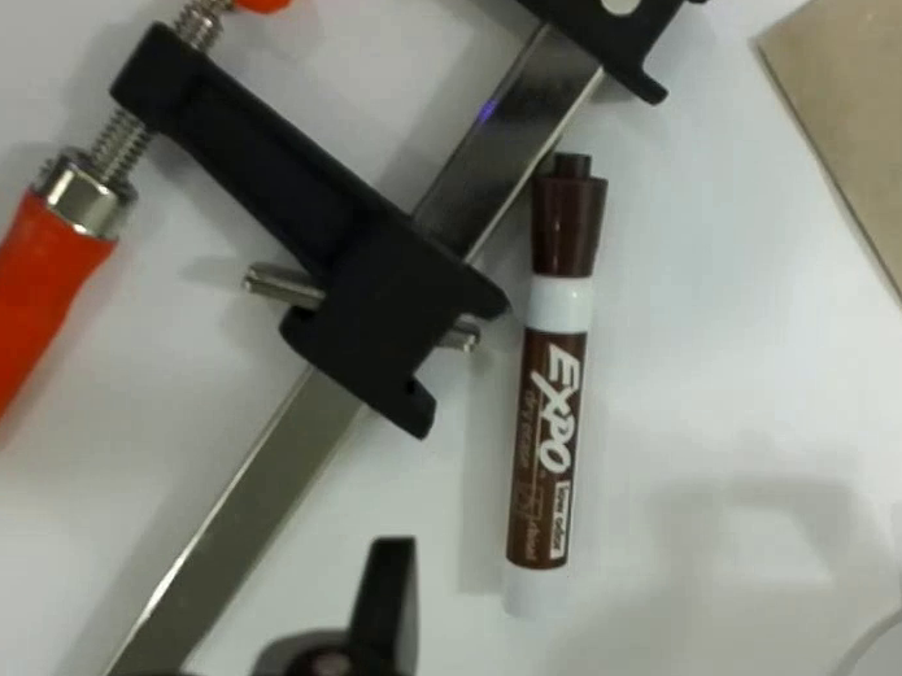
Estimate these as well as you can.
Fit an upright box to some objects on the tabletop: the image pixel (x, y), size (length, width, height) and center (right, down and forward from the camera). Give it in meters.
1. brown Expo marker: [569, 203]; [0.112, 0.016, 0.021]; [0.024, 0.015, 0.235] m

